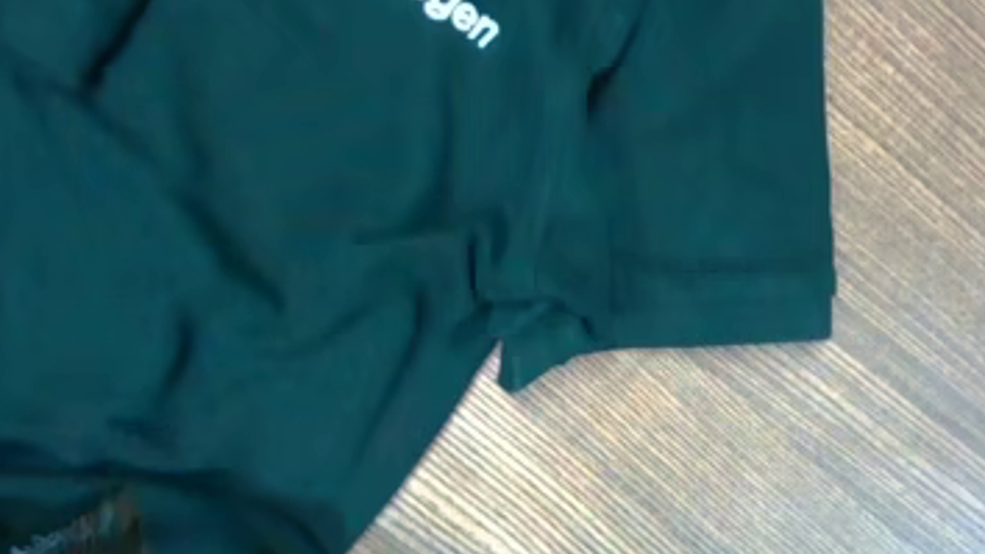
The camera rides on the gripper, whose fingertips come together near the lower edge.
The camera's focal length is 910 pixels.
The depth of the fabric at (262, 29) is 280 millimetres.
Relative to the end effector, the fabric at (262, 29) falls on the left.
